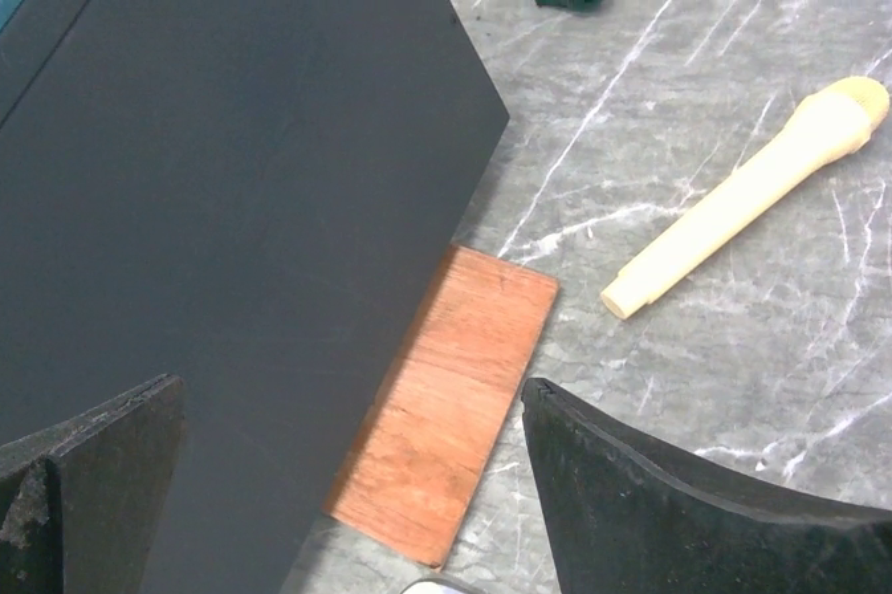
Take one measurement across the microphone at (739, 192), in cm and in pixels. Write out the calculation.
True span ~ 23.4 cm
Endpoints: (600, 296), (882, 86)
Apparent span = sqrt((882 - 600)**2 + (296 - 86)**2) = 352 px
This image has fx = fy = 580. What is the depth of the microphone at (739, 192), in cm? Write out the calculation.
Distance = focal length * true span / apparent span = 580 * 23.4 / 352 = 38.6 cm
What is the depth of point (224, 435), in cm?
31.2
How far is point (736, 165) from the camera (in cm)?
43.3
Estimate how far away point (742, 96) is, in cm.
44.9
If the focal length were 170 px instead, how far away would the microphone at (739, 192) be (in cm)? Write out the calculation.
Distance = focal length * true span / apparent span = 170 * 23.4 / 352 = 11.3 cm
